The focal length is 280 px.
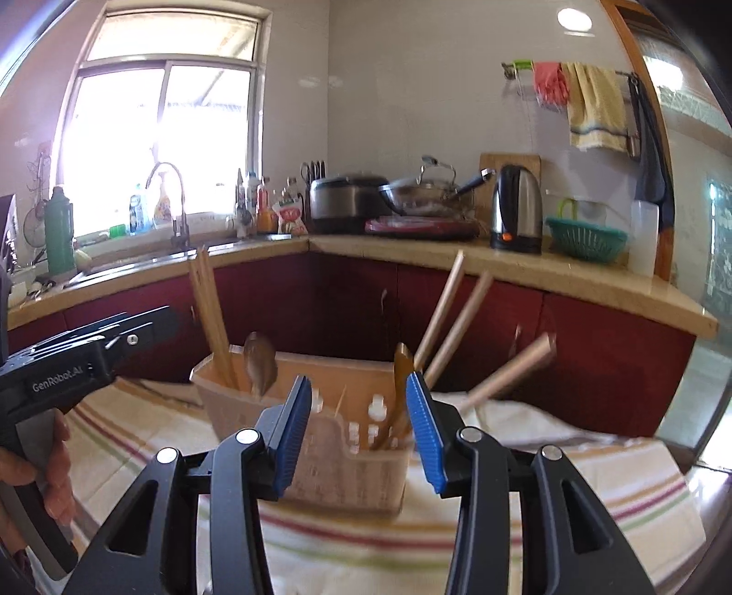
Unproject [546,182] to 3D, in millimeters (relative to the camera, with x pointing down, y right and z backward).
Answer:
(-480, 690, -768)

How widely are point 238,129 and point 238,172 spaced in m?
0.400

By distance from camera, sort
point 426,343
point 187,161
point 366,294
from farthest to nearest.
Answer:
point 187,161 > point 366,294 > point 426,343

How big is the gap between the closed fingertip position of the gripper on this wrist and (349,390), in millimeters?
105

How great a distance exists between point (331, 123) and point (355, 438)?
173.7 cm

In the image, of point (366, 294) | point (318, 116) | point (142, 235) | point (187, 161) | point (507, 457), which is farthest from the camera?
point (318, 116)

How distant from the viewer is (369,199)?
95.7 centimetres

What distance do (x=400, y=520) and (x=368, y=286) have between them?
612 mm

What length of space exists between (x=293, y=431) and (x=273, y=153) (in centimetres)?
153.7

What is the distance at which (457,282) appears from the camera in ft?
0.645

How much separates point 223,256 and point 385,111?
1104 mm

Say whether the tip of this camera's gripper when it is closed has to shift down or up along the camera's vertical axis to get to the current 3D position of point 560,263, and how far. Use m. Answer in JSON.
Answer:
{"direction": "up", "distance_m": 0.151}

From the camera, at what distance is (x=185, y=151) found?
1016 mm

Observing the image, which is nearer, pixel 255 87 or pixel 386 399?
pixel 386 399

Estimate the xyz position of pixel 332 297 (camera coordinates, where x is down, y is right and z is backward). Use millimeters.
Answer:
(-51, -77, -882)

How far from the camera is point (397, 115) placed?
1.110 meters

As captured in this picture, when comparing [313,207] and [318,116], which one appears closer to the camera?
[313,207]

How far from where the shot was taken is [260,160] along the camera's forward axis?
123.2 centimetres

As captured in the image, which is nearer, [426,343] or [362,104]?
[426,343]

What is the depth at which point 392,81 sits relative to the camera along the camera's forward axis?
41.25 inches

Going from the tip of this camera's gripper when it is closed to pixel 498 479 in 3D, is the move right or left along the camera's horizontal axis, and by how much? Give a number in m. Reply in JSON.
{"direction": "right", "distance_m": 0.033}

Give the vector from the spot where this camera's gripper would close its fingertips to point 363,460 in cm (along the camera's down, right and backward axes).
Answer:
(7.0, 0.3, -5.4)

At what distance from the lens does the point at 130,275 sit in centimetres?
49.9

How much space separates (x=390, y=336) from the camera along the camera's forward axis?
749mm

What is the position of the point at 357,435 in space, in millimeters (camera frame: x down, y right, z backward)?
(114, 0, -245)

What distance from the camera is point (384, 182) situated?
1004mm

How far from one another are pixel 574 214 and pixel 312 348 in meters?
0.991
